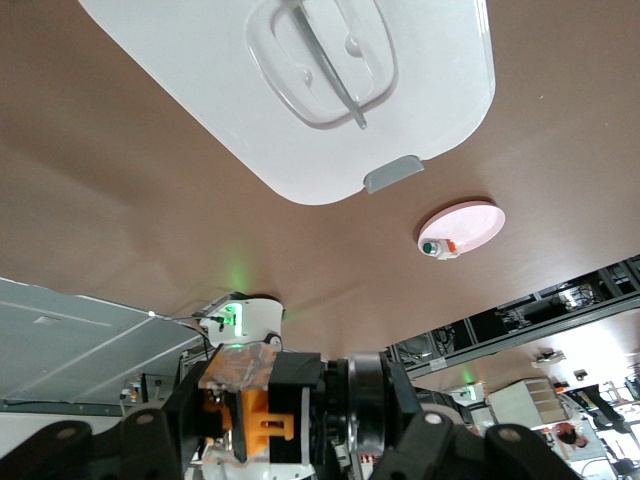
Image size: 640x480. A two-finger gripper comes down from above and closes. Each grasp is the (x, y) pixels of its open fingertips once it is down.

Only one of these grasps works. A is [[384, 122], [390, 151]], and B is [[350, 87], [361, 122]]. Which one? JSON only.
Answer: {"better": "B", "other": "misses"}

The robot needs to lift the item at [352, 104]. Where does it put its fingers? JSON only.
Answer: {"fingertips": [[341, 111], [359, 95]]}

